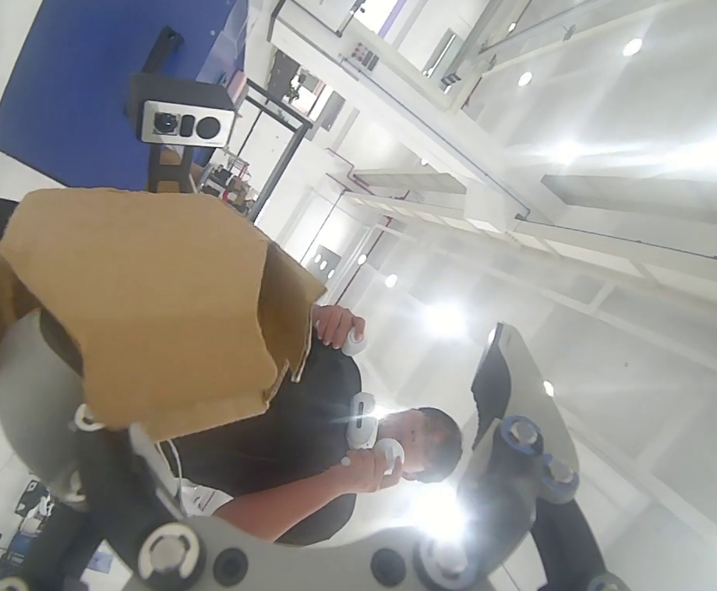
how far between point (82,481) and the carton @ (141,303)
Report lengths in cm. Reply in plain English.
=> Taking depth into account, point (82,481) and the carton @ (141,303) are 4 centimeters apart.
How far back from the lens is point (82,481) (cm)? Reply in plain English.
=> The camera is separated from point (82,481) by 6 centimeters.
If you measured from the camera, would the carton @ (141,303) or point (537,67) be closer? Reply in plain English.
=> Weighing the carton @ (141,303) against point (537,67) for camera distance, the nearer is the carton @ (141,303).
Point (537,67) to point (547,314), how far (cm)? Reply in plain English.
=> The straight-line distance between point (537,67) and point (547,314) is 361 centimeters.
